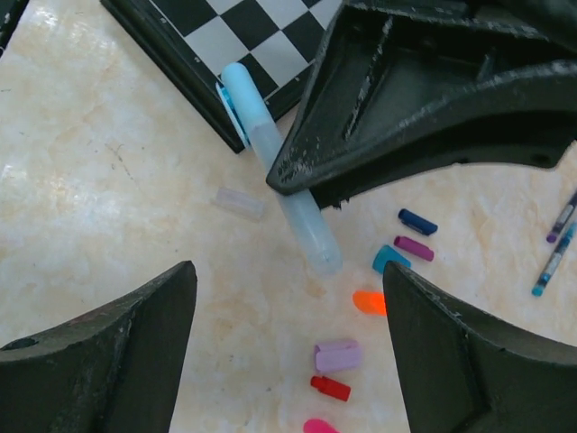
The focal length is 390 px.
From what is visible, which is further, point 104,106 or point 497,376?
point 104,106

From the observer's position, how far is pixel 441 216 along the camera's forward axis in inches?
15.68

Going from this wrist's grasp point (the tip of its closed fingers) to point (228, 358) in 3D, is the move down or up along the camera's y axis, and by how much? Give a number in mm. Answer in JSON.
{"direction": "down", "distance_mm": 89}

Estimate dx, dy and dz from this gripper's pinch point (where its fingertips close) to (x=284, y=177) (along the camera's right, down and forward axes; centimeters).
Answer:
(-0.2, -3.7, 0.9)

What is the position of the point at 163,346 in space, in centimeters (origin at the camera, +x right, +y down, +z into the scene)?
(-3.6, 3.8, 11.3)

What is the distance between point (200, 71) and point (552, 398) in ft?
0.952

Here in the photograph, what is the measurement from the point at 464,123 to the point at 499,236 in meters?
0.310

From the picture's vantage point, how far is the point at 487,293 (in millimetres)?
405

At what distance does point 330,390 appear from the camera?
1.039ft

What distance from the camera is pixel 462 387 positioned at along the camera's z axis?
0.260 feet

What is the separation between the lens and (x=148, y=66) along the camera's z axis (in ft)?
1.033

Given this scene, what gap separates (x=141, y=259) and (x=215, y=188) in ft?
0.259

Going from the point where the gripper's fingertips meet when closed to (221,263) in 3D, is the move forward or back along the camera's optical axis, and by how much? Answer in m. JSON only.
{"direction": "forward", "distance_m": 0.163}

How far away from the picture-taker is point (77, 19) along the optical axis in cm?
30.1

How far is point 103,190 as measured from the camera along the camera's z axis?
0.290 metres

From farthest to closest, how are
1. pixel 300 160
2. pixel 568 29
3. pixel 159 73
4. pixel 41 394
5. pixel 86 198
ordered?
pixel 159 73
pixel 86 198
pixel 300 160
pixel 568 29
pixel 41 394

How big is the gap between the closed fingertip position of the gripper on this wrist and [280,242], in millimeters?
184

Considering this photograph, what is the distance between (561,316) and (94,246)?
49.3 cm

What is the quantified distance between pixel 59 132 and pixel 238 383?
23.0 centimetres

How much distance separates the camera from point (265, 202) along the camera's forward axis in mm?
334

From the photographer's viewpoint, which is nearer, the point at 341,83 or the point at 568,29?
the point at 568,29

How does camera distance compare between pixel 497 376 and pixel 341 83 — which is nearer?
pixel 497 376

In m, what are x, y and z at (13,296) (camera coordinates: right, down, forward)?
(-0.183, 0.053, 0.261)

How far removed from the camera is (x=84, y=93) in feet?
0.968

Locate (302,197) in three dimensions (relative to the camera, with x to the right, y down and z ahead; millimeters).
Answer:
(6, -8, 164)

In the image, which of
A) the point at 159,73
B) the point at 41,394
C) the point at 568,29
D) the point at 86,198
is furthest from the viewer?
the point at 159,73

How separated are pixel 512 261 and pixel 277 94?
319 mm
